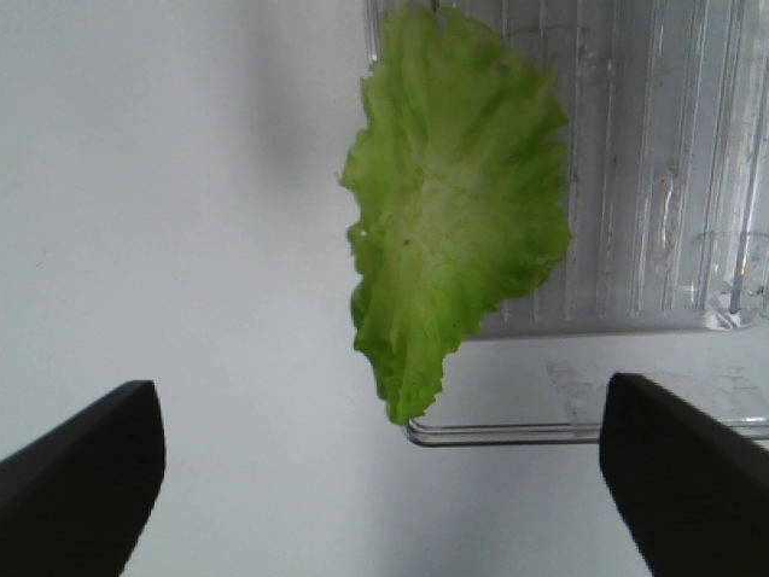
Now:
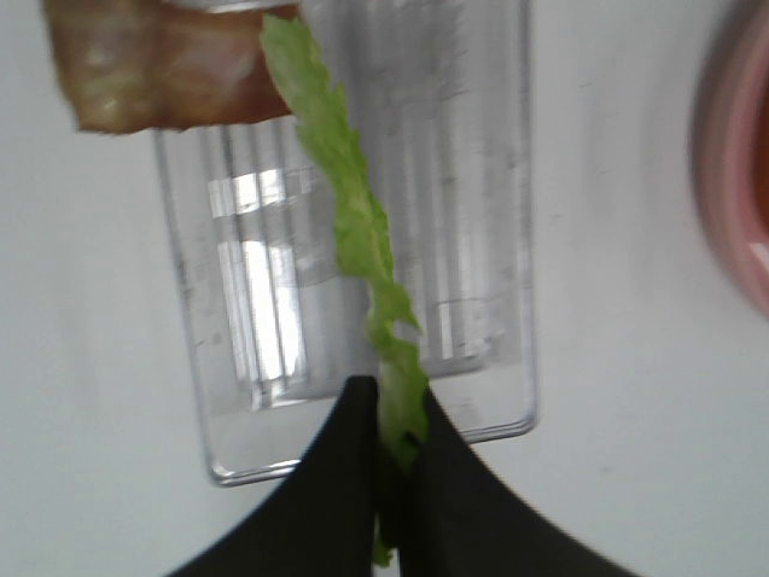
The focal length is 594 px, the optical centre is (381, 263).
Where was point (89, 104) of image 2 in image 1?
out of view
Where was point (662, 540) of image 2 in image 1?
out of view
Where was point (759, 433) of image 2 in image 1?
out of view
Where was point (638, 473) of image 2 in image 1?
out of view
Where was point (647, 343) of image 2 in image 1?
out of view
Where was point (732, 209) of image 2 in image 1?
out of view
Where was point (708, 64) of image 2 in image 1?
out of view
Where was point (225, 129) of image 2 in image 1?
out of view
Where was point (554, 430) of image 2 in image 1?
out of view
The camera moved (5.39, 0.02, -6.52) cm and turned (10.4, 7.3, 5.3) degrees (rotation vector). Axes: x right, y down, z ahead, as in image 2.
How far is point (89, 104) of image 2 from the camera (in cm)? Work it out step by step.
Same point in image 1: out of view, so can't triangulate
Depth: about 17.0 cm
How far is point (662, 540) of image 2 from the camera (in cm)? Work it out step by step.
Same point in image 1: out of view, so can't triangulate
Depth: about 31.6 cm
